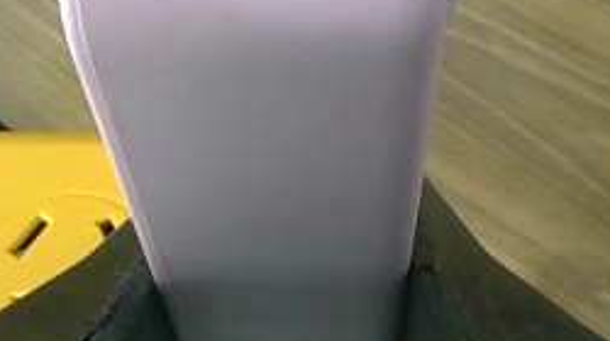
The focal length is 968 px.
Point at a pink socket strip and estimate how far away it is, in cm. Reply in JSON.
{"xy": [257, 38], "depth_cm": 7.5}
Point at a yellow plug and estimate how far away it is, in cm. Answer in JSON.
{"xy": [1, 256], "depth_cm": 15.5}
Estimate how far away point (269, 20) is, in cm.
7.4
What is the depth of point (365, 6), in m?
0.07
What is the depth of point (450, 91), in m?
0.28
